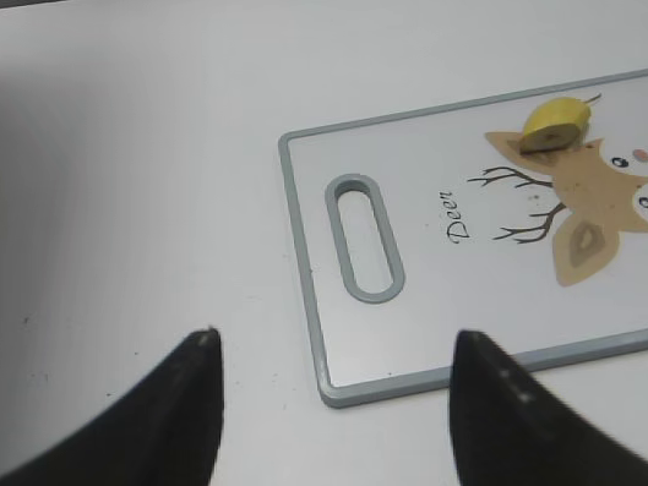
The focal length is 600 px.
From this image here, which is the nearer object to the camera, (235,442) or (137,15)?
(235,442)

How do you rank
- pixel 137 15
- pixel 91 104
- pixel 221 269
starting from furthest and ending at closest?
pixel 137 15 → pixel 91 104 → pixel 221 269

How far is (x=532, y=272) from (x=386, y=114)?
18.1 centimetres

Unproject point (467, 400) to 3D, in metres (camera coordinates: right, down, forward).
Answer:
(0.025, 0.028, 0.108)

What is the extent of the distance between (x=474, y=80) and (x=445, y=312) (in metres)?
0.233

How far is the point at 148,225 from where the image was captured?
43.4 cm

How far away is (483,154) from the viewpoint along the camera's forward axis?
452 millimetres

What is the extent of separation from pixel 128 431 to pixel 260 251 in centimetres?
33.3

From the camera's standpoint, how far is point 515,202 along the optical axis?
16.62 inches

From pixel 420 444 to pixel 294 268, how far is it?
0.452ft

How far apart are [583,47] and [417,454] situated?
0.391 meters

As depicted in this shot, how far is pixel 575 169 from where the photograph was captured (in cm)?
43.6

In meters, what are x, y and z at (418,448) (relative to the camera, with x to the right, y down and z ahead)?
(0.051, 0.111, 0.332)

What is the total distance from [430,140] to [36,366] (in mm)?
314

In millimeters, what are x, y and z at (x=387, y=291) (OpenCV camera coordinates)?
(41, 31, 386)

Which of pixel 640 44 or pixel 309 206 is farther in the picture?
pixel 640 44

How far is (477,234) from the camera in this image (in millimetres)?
409

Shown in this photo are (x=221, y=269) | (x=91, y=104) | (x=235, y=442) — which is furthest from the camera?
(x=91, y=104)

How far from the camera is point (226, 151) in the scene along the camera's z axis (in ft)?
1.557

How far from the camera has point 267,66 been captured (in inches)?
21.13

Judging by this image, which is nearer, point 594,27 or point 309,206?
point 309,206

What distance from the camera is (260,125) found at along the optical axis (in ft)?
1.611

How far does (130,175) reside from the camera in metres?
0.464
